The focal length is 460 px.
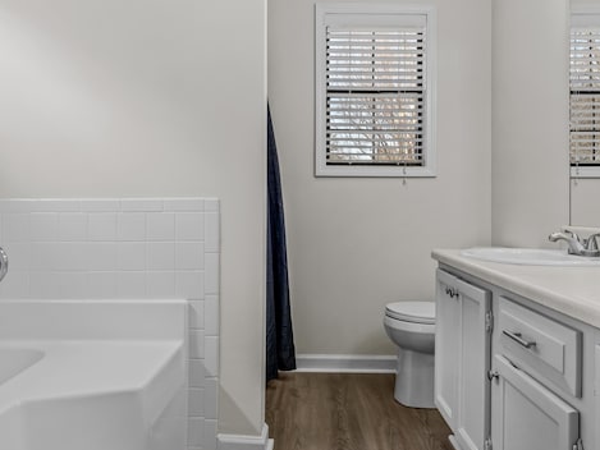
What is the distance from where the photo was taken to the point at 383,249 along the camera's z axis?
2.83m

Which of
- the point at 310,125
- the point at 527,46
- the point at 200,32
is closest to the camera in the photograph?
the point at 200,32

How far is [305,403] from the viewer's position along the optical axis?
2348 mm

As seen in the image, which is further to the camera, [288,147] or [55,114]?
[288,147]

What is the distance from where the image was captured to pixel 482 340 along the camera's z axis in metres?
1.44

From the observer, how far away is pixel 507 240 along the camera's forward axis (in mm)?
2599

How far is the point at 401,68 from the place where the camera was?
284 cm

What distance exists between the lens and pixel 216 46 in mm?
1794

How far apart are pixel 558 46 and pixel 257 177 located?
1480 millimetres

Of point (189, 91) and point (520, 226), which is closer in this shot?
point (189, 91)

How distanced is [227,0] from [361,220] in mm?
1490

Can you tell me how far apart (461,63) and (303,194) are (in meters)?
1.24

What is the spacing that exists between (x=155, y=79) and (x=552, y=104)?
69.6 inches

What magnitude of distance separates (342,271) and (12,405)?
1968 millimetres

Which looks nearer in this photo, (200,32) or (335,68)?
(200,32)

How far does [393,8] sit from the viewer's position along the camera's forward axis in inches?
110

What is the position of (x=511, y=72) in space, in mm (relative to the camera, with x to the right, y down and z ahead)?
(1164, -843, 2570)

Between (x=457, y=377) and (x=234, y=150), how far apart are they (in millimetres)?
1205

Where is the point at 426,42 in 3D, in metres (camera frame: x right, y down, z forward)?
(0.76, -1.10, 2.81)

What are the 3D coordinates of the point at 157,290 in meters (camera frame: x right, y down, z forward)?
(-0.55, 0.26, 1.79)

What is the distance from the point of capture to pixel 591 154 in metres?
1.86

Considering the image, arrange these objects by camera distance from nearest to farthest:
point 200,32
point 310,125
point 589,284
point 589,284 → point 200,32 → point 310,125

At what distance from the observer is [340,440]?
197cm
